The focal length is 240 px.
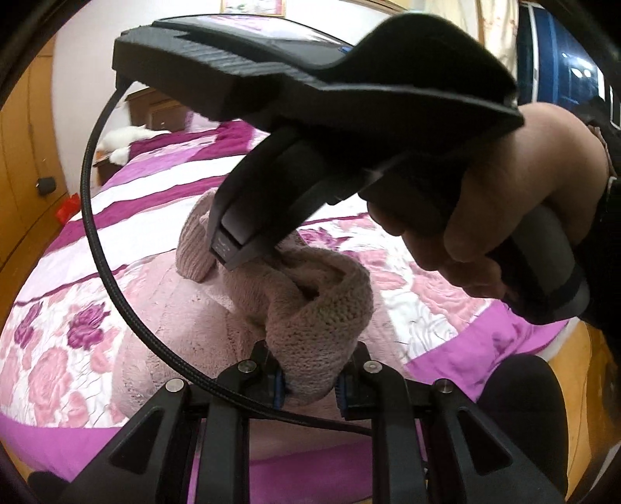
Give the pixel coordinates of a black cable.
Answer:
(93, 240)

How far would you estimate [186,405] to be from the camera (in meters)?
0.062

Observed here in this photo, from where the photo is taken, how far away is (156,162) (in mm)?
920

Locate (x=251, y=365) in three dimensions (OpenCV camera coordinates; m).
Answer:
(-0.023, 0.040, 0.083)

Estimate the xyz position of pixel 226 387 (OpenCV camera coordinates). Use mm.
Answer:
(-30, 45, 72)

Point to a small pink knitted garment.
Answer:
(311,306)

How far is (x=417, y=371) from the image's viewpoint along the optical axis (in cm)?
20.2

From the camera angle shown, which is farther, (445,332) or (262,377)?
(445,332)

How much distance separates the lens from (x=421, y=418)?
6.5 centimetres

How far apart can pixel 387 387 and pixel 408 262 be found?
0.887 ft

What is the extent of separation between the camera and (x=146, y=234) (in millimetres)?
375

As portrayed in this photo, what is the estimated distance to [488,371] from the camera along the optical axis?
0.644 feet

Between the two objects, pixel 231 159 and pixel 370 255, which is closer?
pixel 370 255

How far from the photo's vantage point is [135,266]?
0.984ft

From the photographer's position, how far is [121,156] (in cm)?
119.1

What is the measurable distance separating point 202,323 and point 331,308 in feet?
0.636

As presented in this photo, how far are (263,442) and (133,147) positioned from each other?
188.9 cm

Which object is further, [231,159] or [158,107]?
[158,107]

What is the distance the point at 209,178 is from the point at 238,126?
2.599 feet
